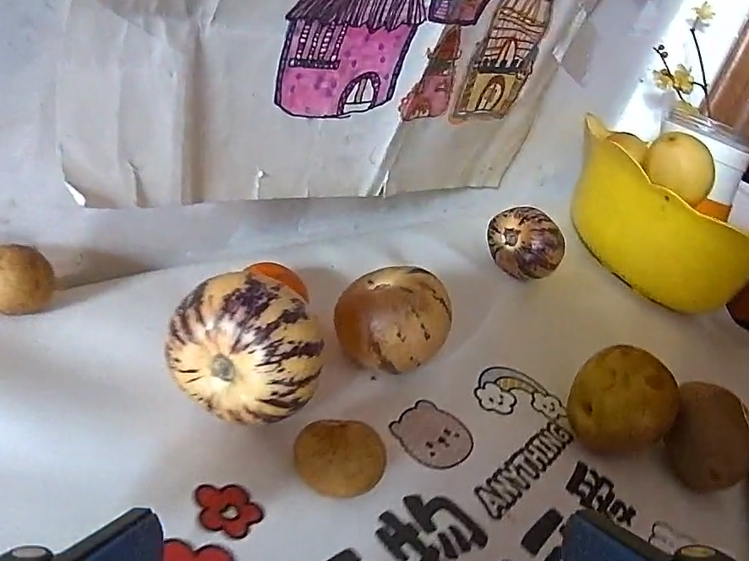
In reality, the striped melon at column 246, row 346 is fifty-two millimetres wide.
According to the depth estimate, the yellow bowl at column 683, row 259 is four hundred thirty-nine millimetres from the camera.
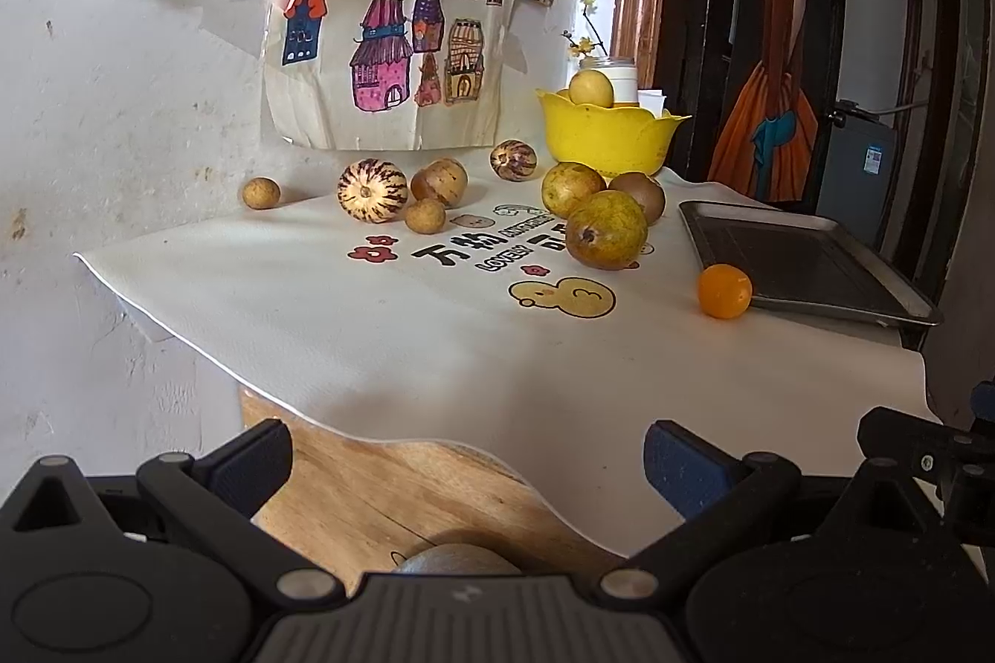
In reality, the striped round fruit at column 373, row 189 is fifty-three millimetres wide.
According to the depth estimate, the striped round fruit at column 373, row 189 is three hundred ninety-five millimetres from the camera.
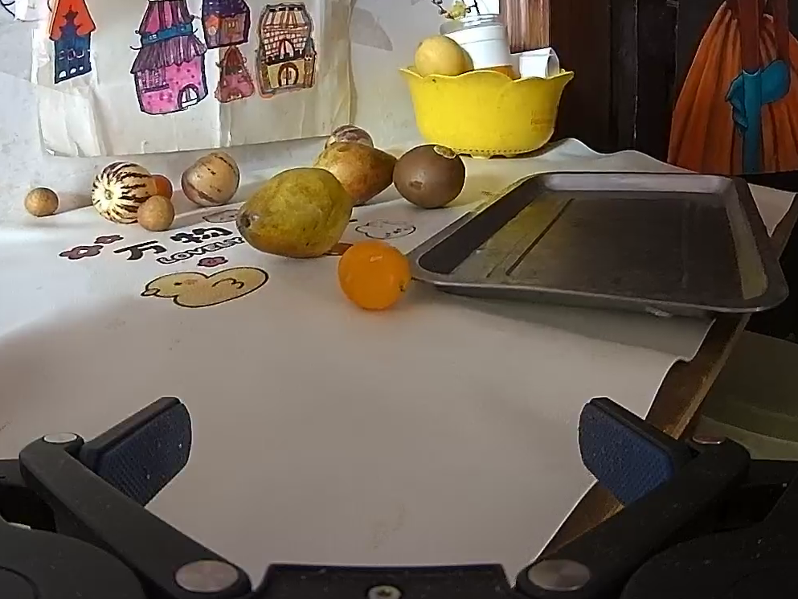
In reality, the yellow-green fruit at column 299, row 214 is sixty-one millimetres wide.
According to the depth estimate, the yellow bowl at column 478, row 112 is six hundred thirty-nine millimetres from the camera.
